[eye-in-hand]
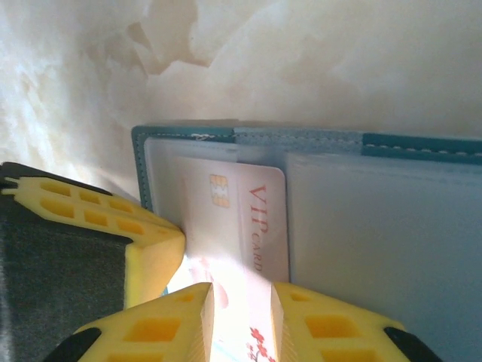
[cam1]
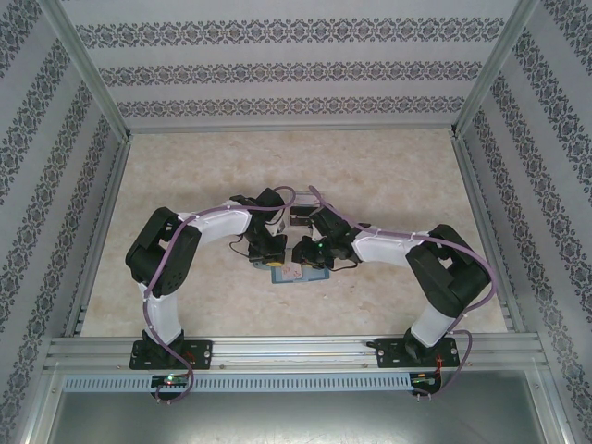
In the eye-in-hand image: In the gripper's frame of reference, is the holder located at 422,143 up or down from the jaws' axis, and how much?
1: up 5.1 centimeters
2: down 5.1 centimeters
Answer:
1
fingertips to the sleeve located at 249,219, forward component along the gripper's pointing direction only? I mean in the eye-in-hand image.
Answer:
1.8 centimeters
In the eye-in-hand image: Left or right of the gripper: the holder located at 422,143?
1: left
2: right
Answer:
2
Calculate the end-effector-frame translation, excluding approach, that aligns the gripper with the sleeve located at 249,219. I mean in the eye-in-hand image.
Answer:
Right 0.2 centimeters, then up 1.7 centimeters
